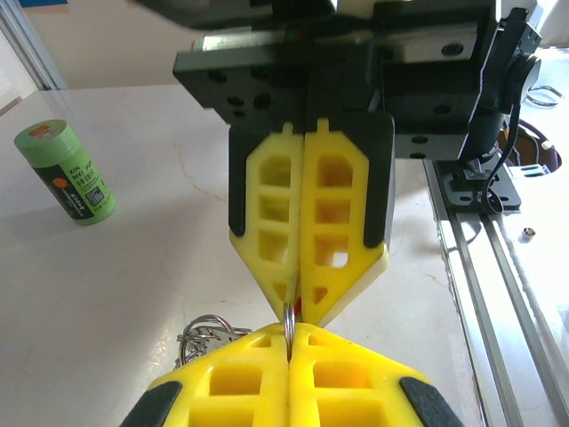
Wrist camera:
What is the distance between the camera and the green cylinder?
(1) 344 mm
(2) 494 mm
1
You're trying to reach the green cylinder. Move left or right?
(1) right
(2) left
2
